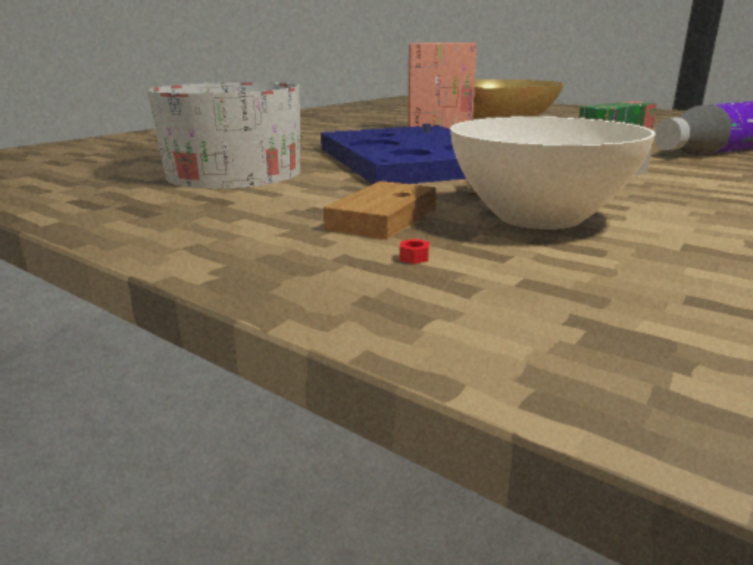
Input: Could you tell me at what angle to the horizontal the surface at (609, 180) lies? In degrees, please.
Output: 63
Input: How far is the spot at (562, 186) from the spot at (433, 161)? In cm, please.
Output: 17
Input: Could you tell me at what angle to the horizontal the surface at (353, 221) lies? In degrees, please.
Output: 90
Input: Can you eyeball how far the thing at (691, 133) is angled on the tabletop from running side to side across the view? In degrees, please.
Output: 26
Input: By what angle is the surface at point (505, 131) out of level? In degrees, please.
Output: 76
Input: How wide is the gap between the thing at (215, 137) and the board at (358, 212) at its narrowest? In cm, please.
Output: 11
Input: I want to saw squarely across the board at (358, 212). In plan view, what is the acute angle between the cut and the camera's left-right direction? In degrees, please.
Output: 28
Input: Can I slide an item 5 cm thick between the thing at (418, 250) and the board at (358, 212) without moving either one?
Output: no
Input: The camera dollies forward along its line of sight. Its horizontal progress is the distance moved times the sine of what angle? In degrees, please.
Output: 67
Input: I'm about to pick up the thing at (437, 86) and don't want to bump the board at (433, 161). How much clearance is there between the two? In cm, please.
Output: 3
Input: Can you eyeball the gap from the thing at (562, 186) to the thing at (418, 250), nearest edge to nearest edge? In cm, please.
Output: 6
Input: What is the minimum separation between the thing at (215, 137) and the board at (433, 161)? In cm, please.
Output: 4
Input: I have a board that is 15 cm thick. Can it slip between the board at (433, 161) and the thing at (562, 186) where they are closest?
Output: no
